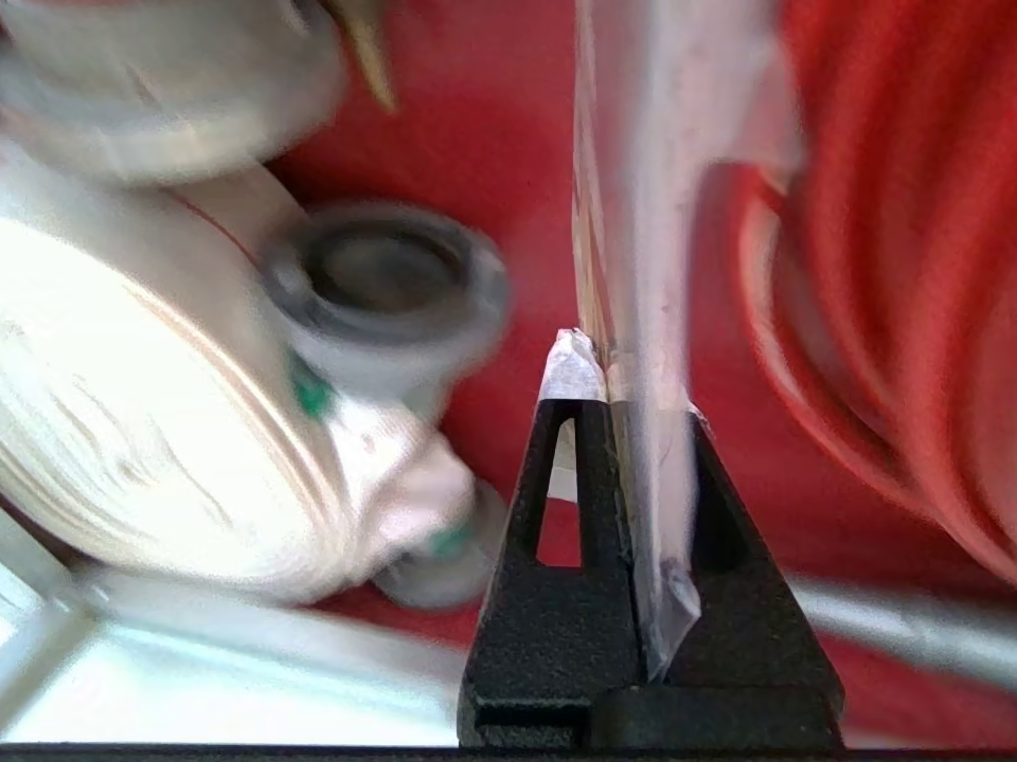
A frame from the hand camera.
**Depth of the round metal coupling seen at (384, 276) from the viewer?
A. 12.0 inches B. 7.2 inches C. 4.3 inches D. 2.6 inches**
A.

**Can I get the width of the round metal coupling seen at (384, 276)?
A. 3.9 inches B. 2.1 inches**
A.

